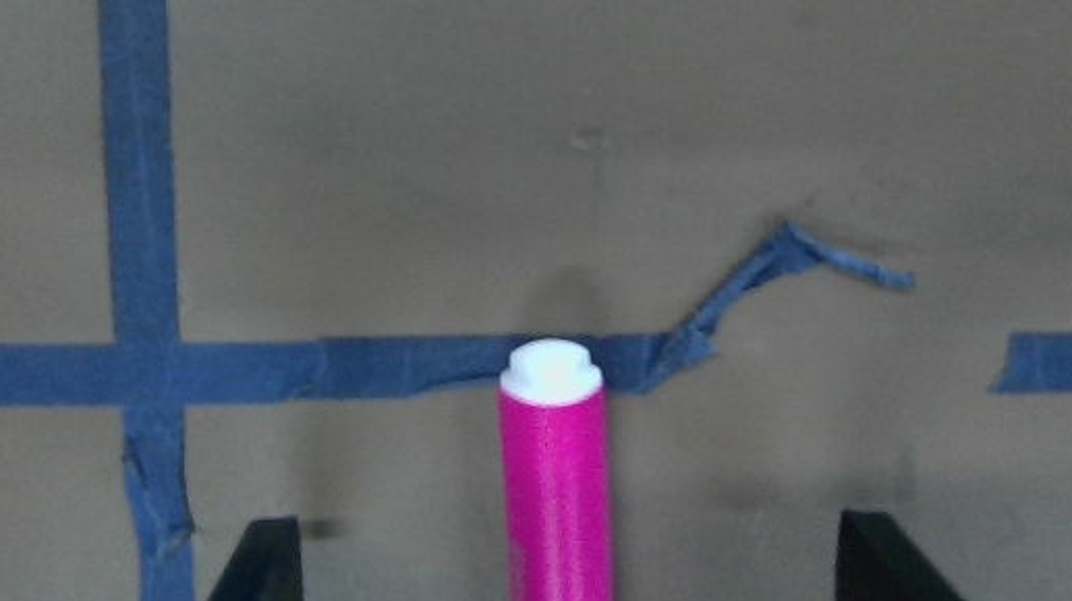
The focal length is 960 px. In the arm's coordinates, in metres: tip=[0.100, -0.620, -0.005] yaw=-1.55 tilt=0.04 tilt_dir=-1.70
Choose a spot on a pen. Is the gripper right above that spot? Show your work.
Pen: at (554, 533)
Where the gripper would land: (566, 552)
Error right in the picture ~ -0.004 m
Error up in the picture ~ 0.010 m
Picture right, in the arm's axes = (cos(yaw), sin(yaw)) = (cos(-1.55), sin(-1.55)) = (0.021, -1.000)
Picture up, in the arm's axes = (-sin(yaw), cos(yaw)) = (1.000, 0.021)
Move = error right * picture right + error up * picture up = -0.004 * (0.021, -1.000) + 0.010 * (1.000, 0.021) = (0.010, 0.004) m
Goal = tip + move = (0.100, -0.620) + (0.010, 0.004) = (0.110, -0.616) m
Length of the move = sqrt(0.010**2 + 0.004**2) = 0.011 m
Lined up (within 0.02 m)? 0.011 < 0.02, so yes
